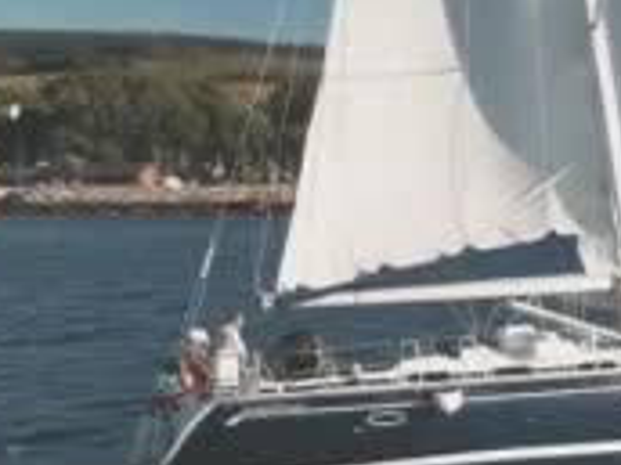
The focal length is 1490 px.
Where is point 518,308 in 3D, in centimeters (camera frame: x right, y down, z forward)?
(394, 143, 2801)

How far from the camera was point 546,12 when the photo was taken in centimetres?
2615

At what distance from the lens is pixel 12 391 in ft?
135

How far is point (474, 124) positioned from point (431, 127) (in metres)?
0.80

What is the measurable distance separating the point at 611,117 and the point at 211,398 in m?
8.43

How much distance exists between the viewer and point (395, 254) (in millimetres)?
25760

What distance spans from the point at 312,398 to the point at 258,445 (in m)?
1.20

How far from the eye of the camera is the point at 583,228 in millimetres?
26221

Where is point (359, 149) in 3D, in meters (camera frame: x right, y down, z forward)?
(0.85, -1.41, 25.64)

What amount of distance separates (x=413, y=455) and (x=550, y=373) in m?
2.61

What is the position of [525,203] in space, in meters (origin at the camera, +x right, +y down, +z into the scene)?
(3.79, -0.51, 26.13)

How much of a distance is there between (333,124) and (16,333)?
3369cm

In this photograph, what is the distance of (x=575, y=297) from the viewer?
28.4 metres

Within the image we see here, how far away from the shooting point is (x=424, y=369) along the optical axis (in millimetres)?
24068

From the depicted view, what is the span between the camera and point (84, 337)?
5571 centimetres

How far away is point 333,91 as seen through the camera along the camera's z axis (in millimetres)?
25521

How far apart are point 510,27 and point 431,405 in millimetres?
7014

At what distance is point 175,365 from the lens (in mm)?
25101
